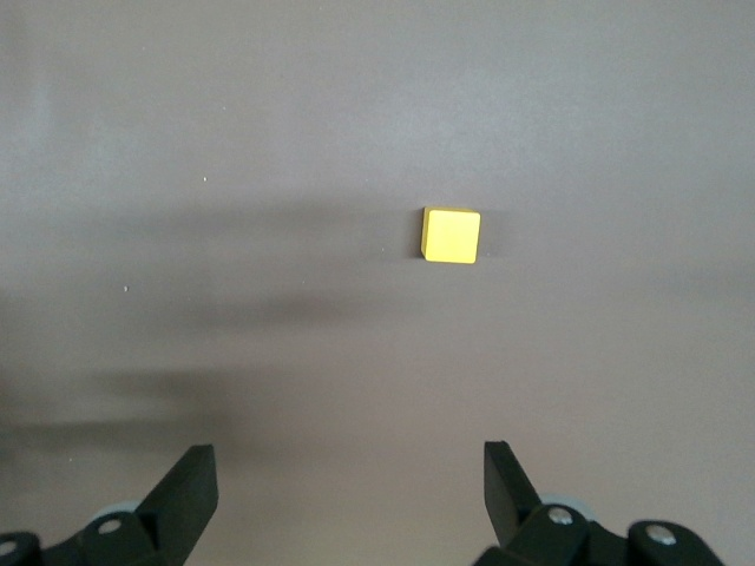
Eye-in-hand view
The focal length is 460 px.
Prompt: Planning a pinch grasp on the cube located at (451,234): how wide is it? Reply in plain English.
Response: roughly 5.6cm

